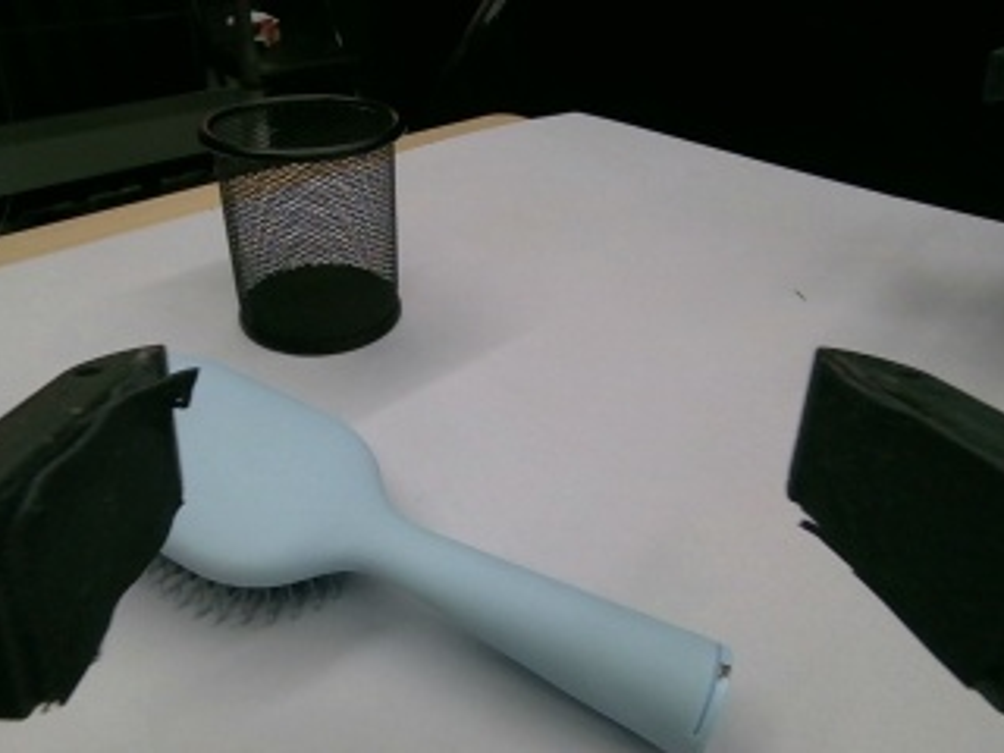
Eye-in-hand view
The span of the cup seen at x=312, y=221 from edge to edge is 2.9 inches.
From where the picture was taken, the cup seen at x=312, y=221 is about 11.3 inches away.
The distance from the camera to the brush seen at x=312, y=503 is 8.0 inches.
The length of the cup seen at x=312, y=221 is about 4.9 inches.
